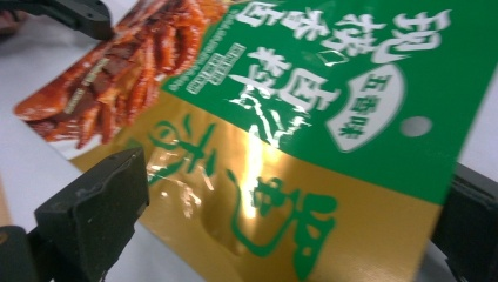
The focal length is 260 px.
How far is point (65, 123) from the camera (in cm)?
15.4
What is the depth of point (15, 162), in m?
0.160
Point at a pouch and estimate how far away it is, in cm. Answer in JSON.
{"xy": [305, 134], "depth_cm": 10.9}
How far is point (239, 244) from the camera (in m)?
0.099
